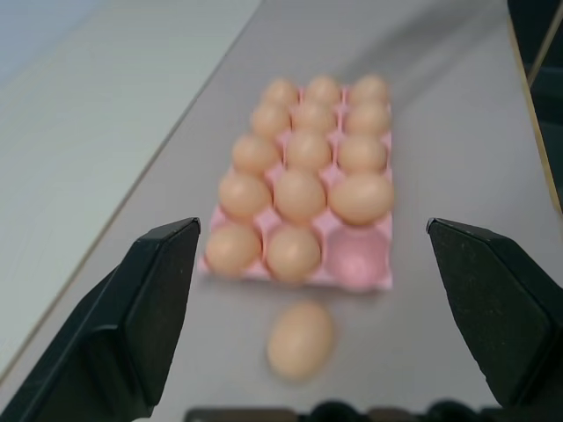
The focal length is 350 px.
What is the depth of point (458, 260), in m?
0.088
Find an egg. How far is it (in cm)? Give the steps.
Pixel: (302, 342)
Opposite edges: (283, 378), (320, 305)
Span in pixels = sqrt((320 - 283)^2 + (378 - 305)^2) = 82 px
Actual span: about 4.7 cm
Depth = focal length * actual span / span in pixels = 350 * 4.7 / 82 = 20.1 cm
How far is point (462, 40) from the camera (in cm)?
42.6
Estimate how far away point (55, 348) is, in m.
0.057
